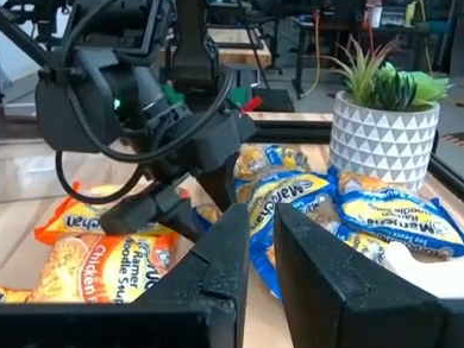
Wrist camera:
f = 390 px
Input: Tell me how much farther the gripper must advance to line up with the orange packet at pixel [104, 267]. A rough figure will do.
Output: 168mm or so.
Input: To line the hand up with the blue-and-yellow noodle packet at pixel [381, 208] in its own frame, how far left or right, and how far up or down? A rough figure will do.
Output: The gripper should go 156mm to the right and 147mm down.
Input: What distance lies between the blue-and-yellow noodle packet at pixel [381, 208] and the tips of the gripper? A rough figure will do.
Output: Estimated at 359mm.
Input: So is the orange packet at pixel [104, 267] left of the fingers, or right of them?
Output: Left.
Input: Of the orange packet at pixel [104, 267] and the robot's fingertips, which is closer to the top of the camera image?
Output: The robot's fingertips are nearer the top of the camera image than the orange packet at pixel [104, 267].
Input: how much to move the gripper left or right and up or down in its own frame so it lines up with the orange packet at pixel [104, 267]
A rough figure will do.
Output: The in-plane displacement from the gripper axis to the orange packet at pixel [104, 267] amounts to 114mm to the left and 138mm down.
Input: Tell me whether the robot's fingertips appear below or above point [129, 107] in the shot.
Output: The robot's fingertips appear below point [129, 107] in the shot.
